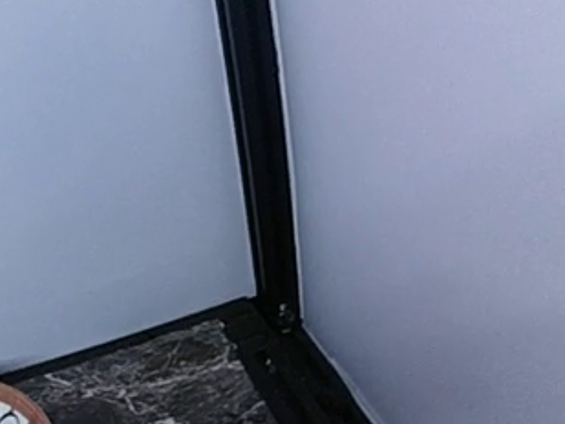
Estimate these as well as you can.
Question: Could you figure out which of the surface at (467,214) and the surface at (209,95) is farther away?
Answer: The surface at (209,95) is more distant.

Question: does the surface at (414,105) sit closer to the lens than the surface at (205,203) does
Yes or no?
Answer: Yes.

Question: How do the surface at (242,127) and the surface at (454,271) compare, which is closer to the camera?
Answer: The surface at (454,271) is nearer.

Question: i need the depth for the surface at (291,172)
Measure in cm.
Answer: Roughly 46.7 cm.

